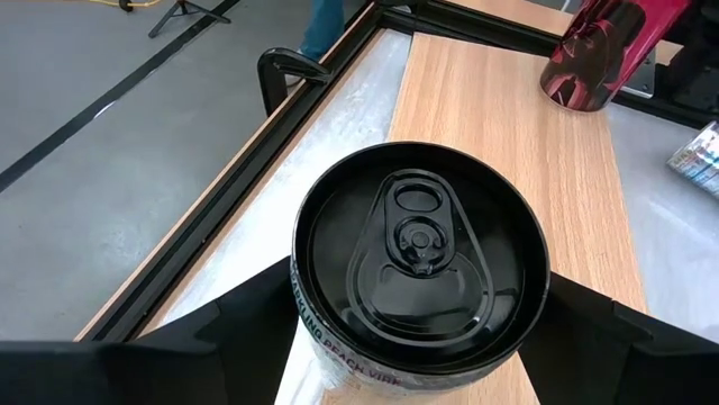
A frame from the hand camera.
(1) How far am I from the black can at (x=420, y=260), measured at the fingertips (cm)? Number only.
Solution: 2.8
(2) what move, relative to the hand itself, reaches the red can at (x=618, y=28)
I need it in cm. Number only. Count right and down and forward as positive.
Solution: +17.9, -8.8, +20.0
